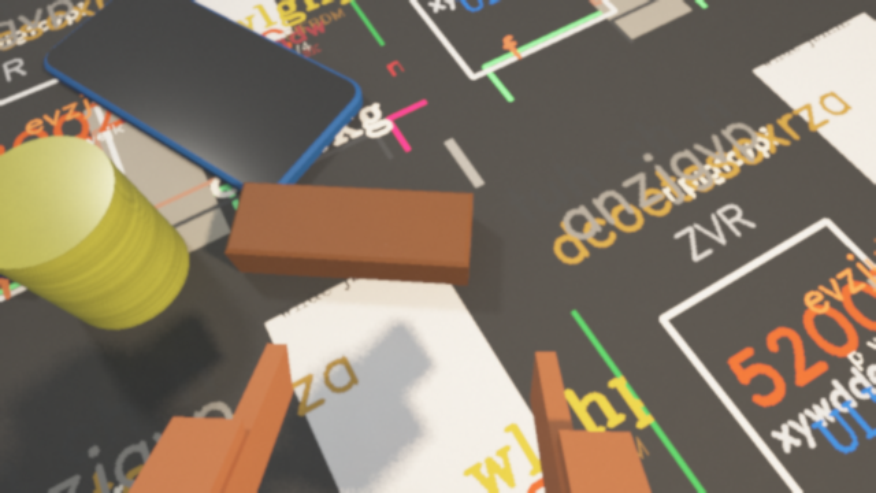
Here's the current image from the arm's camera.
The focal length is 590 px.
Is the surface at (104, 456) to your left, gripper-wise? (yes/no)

yes

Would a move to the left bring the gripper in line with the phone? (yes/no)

yes

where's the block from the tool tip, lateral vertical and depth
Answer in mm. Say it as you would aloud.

left twenty-six millimetres, then up ten millimetres, then forward sixty-two millimetres

